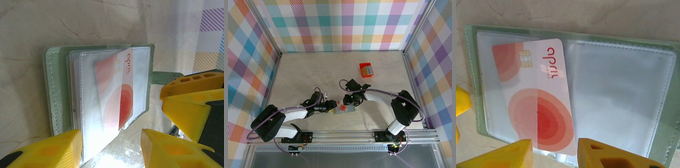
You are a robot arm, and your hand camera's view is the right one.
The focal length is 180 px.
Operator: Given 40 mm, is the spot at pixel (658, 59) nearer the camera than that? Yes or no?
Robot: no
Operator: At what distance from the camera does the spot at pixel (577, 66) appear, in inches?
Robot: 4.5
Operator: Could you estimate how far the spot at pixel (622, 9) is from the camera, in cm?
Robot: 10.3
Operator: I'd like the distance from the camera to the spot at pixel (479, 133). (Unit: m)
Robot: 0.183
